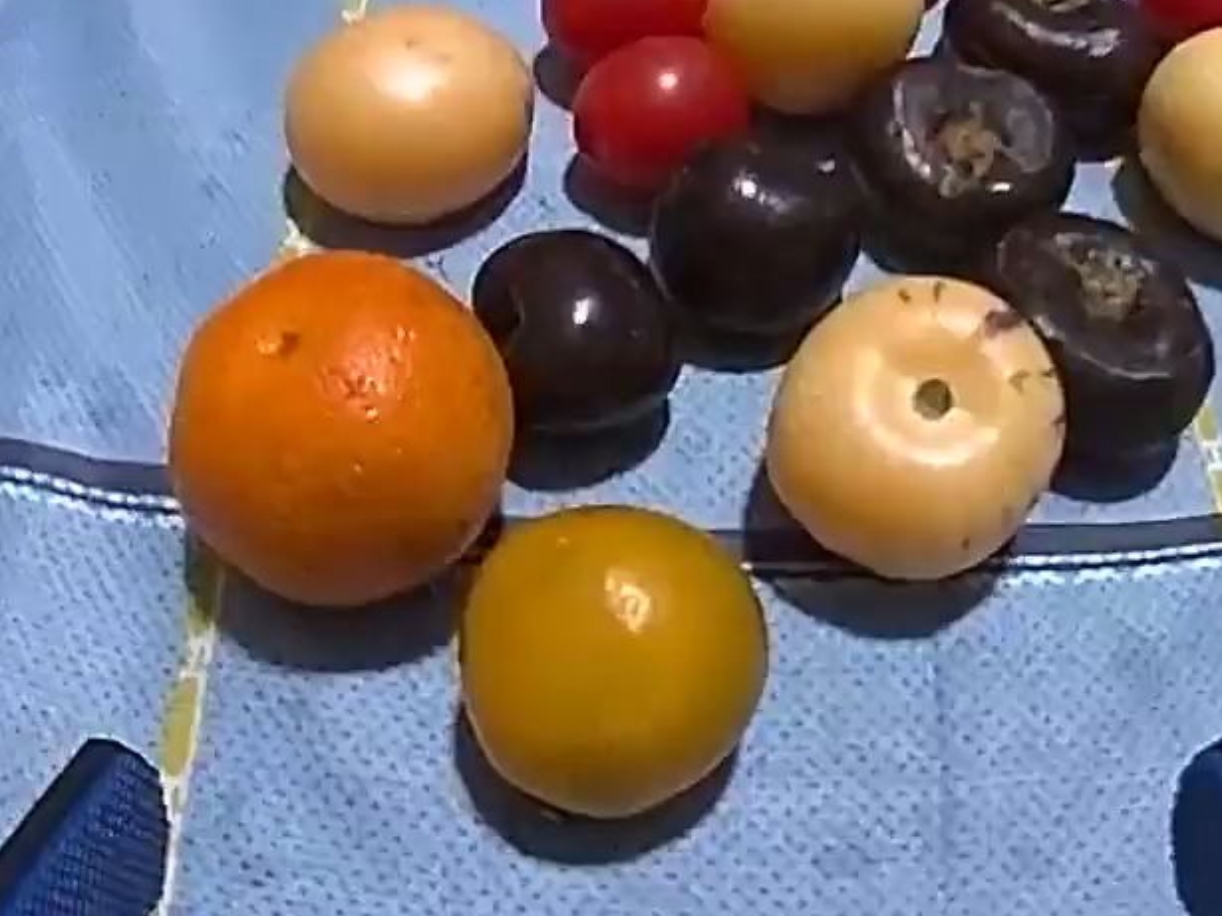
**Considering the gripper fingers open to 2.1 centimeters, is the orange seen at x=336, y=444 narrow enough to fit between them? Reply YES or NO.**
NO.

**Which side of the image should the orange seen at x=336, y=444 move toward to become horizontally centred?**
Right.

